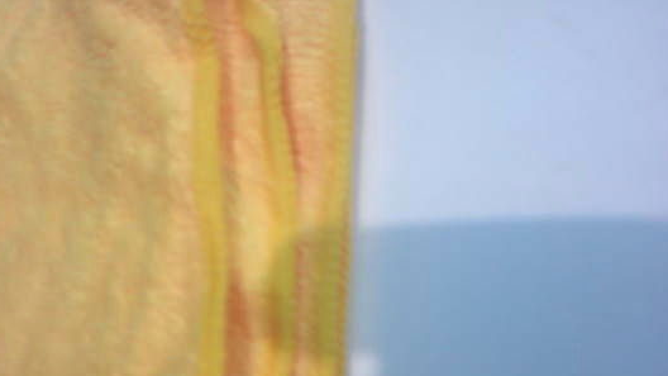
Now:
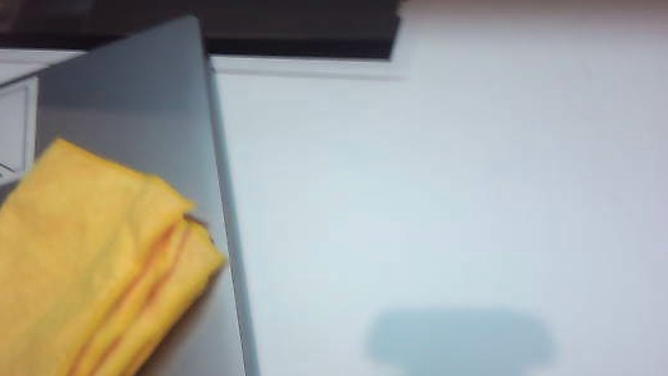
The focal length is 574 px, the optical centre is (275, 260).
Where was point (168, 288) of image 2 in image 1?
out of view
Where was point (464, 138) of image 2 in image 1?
out of view
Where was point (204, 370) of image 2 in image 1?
out of view
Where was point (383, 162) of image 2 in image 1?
out of view
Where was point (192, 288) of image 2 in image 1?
out of view
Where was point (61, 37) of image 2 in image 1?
out of view
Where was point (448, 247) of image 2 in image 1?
out of view
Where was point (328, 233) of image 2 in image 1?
out of view
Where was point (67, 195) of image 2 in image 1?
out of view
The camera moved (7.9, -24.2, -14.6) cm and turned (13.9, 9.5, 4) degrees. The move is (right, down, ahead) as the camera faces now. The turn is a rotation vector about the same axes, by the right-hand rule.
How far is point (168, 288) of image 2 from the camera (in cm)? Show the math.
In image 1: out of view, so can't triangulate
Depth by eye: about 31.6 cm
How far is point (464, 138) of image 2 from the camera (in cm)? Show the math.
In image 1: out of view, so can't triangulate
Depth by eye: about 34.4 cm
